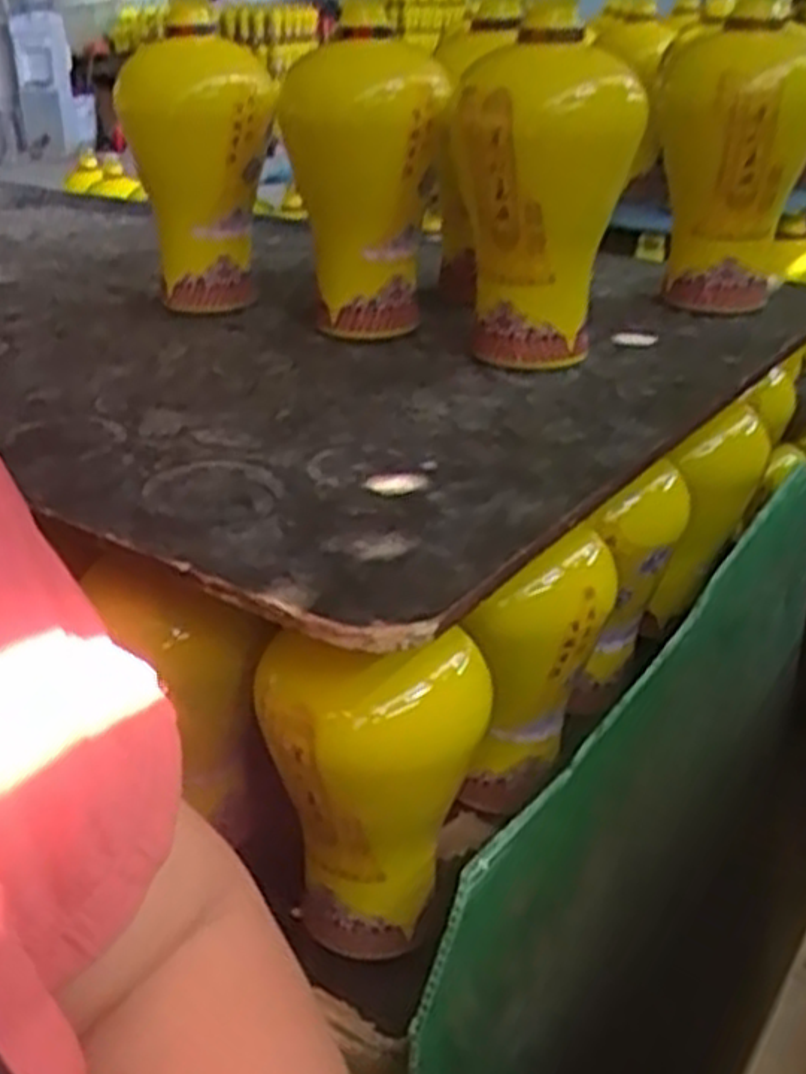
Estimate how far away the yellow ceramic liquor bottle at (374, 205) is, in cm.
63.6
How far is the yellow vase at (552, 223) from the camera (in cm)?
59.2
